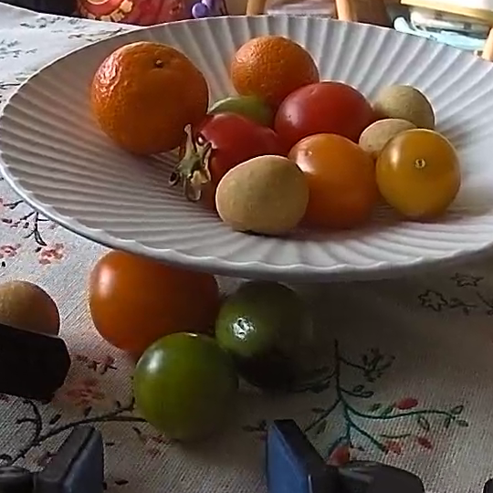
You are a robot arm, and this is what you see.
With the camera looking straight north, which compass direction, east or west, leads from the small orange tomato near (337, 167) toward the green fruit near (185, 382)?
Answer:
West
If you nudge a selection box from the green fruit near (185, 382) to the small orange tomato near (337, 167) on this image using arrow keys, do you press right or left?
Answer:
Right
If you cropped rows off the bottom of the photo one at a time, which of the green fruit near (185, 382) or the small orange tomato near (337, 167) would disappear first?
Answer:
The green fruit
